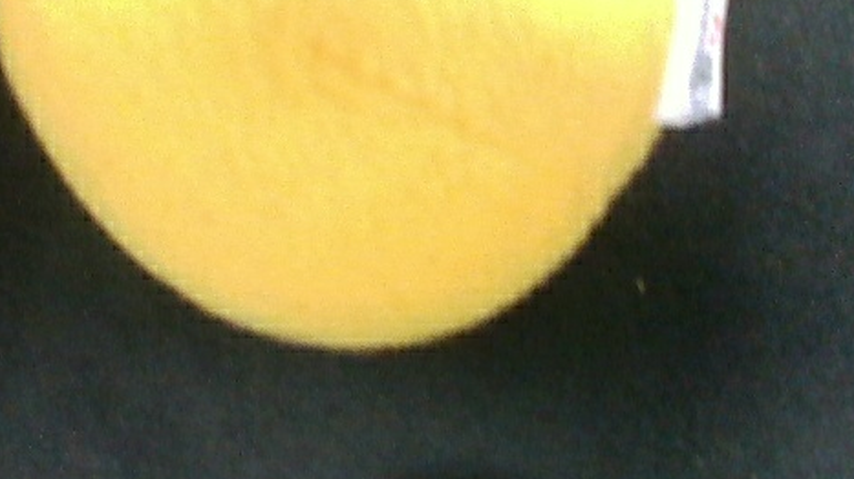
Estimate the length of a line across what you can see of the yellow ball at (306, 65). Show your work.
Physical size ~ 6.1 cm
Endpoints: (4, 65), (662, 65)
Size in the image = 662 - 4 = 658 px
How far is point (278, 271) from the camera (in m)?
0.10
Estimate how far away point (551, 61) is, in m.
0.09
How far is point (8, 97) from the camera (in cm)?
14.8
